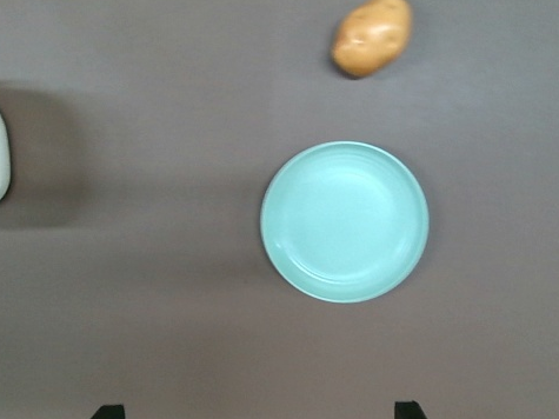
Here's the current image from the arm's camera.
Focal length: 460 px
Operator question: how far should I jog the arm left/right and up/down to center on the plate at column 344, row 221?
right: 7 centimetres, up: 3 centimetres

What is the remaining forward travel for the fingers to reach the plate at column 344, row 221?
approximately 41 centimetres

